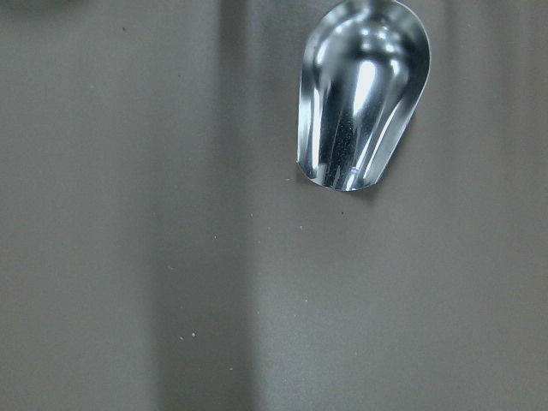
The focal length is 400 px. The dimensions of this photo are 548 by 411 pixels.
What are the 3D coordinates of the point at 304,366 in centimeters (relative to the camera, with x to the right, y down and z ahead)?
(2.5, 14.0, 34.3)

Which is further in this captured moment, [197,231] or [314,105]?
[197,231]

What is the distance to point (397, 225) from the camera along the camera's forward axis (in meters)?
0.34

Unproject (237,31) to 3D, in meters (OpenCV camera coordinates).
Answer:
(-0.033, -0.152, 0.348)

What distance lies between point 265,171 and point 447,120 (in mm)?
163

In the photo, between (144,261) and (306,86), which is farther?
(144,261)

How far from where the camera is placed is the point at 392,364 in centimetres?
34.1

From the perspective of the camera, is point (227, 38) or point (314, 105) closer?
point (314, 105)

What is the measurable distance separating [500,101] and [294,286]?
23.9 centimetres

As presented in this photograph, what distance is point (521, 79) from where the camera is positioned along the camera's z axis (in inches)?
13.38

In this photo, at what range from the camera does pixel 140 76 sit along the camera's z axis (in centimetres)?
35.0

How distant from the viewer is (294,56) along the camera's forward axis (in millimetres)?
346

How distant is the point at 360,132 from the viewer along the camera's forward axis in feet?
1.05

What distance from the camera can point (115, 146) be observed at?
1.148 feet

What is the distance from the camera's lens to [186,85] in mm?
349

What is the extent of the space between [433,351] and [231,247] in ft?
0.64

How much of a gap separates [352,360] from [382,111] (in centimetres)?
21.2

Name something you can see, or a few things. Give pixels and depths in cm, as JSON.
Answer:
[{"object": "metal scoop", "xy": [360, 93], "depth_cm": 31.8}]
